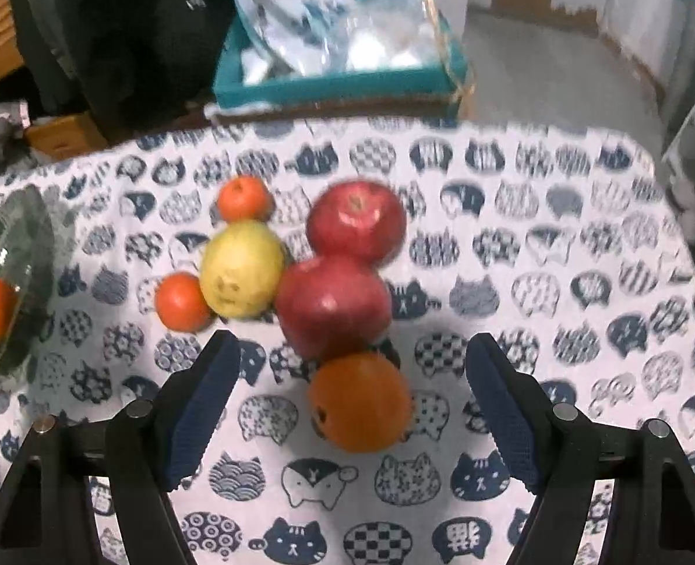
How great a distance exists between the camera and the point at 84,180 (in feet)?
1.09

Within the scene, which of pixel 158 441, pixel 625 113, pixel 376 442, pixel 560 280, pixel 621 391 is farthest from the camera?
pixel 625 113

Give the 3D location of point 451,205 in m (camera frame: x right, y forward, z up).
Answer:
(0.090, 0.297, 0.065)

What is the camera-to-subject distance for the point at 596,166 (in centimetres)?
28.6

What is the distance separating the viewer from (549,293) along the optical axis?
0.26 metres

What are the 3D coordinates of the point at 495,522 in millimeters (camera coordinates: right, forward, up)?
(96, 185, -163)

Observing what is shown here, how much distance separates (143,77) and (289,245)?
0.53 meters

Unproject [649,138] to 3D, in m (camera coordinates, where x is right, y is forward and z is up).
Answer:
(1.016, 0.812, 0.448)

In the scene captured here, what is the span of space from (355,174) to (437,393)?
19.7 centimetres

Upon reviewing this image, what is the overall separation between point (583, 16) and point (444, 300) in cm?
176.2

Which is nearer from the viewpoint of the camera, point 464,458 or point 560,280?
point 464,458

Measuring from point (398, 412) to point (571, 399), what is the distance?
0.462 ft

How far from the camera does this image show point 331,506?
0.658 ft

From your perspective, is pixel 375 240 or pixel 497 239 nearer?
pixel 375 240

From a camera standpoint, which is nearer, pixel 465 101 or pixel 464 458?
pixel 464 458

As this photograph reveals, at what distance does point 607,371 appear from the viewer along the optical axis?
0.22 m

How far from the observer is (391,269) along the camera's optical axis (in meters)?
0.28

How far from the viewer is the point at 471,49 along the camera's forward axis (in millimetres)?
1020

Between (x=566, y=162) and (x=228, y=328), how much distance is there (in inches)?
13.53

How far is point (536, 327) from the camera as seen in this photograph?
250 millimetres

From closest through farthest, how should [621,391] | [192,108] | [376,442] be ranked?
1. [376,442]
2. [621,391]
3. [192,108]

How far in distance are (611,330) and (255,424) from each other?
283mm

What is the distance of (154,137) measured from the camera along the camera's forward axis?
327 mm
